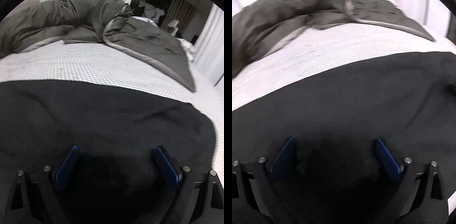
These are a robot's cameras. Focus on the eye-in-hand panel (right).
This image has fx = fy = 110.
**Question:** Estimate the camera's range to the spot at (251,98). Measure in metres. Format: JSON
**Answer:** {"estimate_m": 0.178}

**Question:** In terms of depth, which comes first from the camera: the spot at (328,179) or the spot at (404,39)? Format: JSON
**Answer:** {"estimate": "spot at (328,179)"}

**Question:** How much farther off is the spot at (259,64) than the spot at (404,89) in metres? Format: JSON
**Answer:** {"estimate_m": 0.102}

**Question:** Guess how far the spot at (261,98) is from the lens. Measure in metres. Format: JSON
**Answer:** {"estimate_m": 0.173}

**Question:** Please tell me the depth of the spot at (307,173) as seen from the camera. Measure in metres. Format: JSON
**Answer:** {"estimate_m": 0.109}

